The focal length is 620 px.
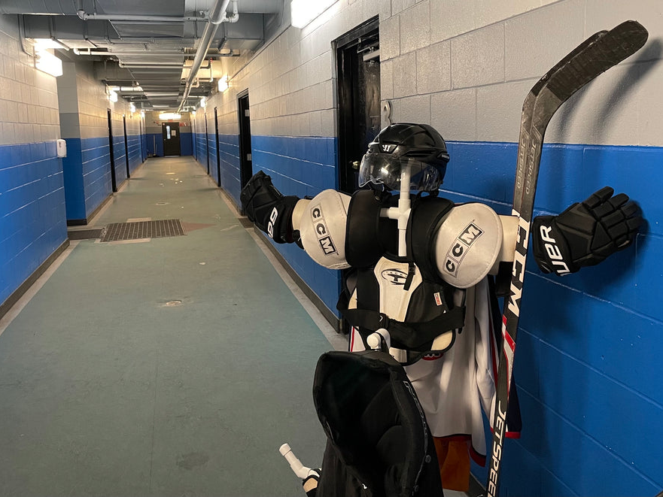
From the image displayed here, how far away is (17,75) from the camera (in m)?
5.72

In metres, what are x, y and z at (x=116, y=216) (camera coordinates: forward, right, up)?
(9.98, -3.46, 0.52)

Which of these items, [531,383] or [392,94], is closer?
[531,383]

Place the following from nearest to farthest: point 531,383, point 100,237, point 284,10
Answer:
point 531,383
point 284,10
point 100,237

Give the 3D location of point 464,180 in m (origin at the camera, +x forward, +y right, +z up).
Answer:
(2.34, 0.51, 0.26)

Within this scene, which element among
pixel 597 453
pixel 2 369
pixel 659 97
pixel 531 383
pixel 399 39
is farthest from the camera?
pixel 2 369

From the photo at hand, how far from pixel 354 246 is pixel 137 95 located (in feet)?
53.0

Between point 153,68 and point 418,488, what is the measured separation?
27.8ft

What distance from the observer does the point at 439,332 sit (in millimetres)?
1683

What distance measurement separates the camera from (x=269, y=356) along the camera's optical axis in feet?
12.4

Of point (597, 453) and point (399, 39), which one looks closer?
point (597, 453)

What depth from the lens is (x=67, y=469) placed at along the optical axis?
2.54 meters

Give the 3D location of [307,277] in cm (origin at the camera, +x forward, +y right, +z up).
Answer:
(523, -20, -25)

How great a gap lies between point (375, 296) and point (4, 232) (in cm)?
421

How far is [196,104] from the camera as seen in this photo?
2214cm

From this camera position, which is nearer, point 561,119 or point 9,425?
point 561,119

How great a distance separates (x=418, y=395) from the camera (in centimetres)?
188

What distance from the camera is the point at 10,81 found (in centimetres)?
545

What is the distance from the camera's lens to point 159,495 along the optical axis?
92.6 inches

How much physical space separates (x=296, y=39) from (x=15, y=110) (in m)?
2.64

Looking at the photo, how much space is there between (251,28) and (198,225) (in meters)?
3.38

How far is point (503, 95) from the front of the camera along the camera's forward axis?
2001 millimetres

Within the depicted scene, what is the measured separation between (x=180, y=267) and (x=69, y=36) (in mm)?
2563
